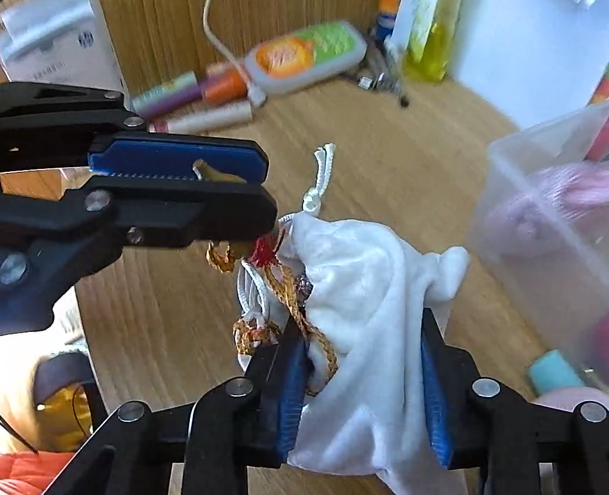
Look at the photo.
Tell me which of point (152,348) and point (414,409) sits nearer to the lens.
point (414,409)
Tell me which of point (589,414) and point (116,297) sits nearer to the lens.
point (589,414)
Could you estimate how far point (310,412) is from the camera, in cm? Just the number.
9.5
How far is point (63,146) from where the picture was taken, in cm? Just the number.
10.4
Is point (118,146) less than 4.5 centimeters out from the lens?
No
